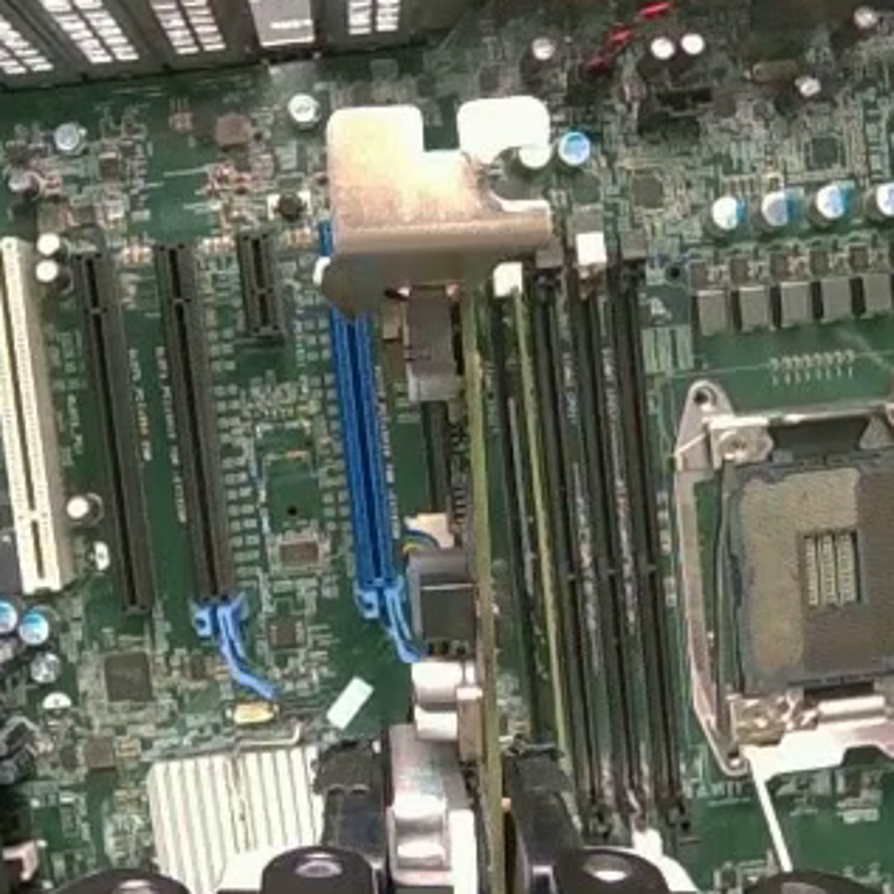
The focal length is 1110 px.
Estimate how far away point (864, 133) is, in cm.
27.7
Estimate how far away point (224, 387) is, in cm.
28.0
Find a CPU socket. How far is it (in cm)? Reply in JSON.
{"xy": [822, 520], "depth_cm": 28.2}
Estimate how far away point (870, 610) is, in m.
0.284
